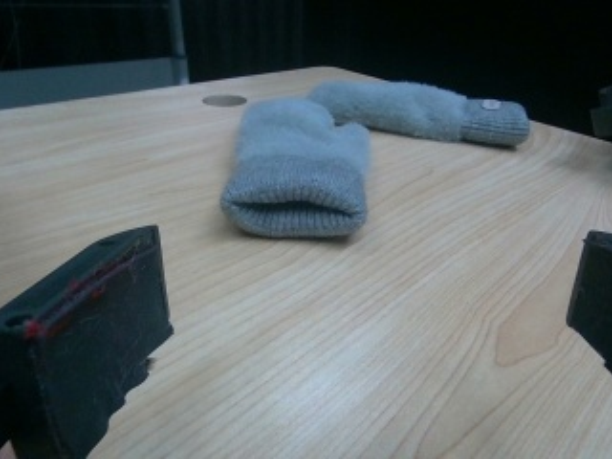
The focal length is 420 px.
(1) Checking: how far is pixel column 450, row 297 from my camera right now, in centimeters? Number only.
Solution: 20.2
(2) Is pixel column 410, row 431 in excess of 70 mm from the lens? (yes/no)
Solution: Yes
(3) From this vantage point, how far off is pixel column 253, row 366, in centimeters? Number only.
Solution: 16.4
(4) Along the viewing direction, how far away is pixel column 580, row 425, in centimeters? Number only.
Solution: 14.3
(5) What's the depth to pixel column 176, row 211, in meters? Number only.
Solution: 0.264
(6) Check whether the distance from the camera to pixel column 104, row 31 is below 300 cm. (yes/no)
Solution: Yes
